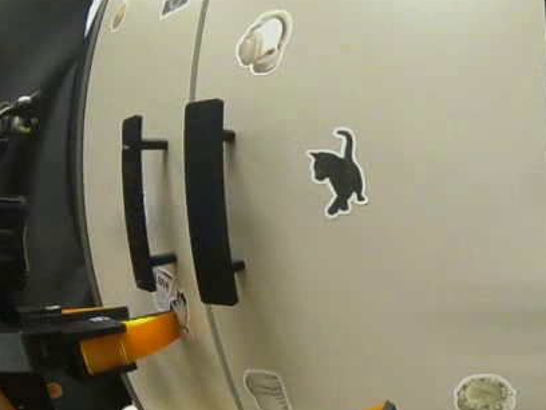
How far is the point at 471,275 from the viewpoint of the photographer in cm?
26.8

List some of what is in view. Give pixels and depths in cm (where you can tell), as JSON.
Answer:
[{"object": "small black cat silhouette", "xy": [337, 170]}, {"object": "round sticker", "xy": [482, 397], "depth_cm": 26.9}]

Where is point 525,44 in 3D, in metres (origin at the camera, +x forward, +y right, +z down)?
(0.240, 0.163, -0.131)

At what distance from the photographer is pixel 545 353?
0.803ft

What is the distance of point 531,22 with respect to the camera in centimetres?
23.7

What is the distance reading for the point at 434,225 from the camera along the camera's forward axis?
0.28 meters

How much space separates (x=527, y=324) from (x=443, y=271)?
0.251 ft

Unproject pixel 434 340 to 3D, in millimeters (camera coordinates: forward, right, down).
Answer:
(285, 111, 115)

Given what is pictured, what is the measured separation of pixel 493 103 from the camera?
0.25 meters

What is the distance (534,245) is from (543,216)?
24mm

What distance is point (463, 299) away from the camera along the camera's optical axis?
27.2cm

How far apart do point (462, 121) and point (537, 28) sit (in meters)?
0.10

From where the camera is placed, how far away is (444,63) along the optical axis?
269 millimetres

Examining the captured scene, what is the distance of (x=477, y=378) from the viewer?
0.888 feet

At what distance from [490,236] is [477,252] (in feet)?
0.05
